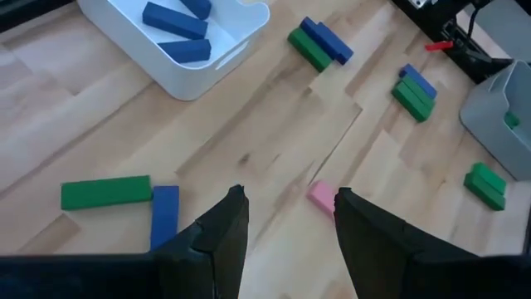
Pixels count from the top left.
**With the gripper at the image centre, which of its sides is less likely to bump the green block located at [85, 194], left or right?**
right

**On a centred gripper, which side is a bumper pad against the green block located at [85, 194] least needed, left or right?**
right

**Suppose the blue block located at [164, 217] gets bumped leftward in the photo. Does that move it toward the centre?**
no

